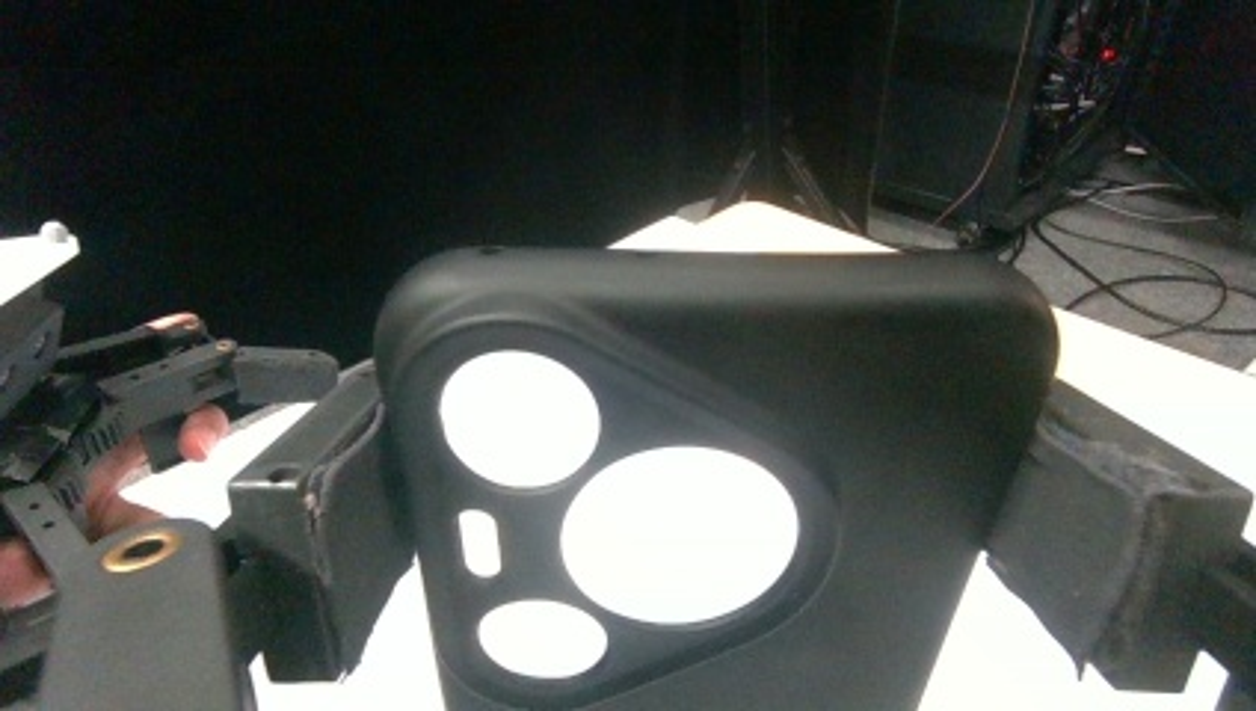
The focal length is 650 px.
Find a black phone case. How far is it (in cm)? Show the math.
Position in the image: (712, 490)
Edges: (402, 477), (1006, 486)
Size in the image = sqrt((1006 - 402)**2 + (486 - 477)**2) = 604 px
True size ~ 7.3 cm
Depth = focal length * true size / size in the image = 650 * 7.3 / 604 = 7.9 cm
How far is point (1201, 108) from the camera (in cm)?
140.3
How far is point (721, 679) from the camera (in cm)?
8.8
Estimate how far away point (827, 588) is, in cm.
8.2
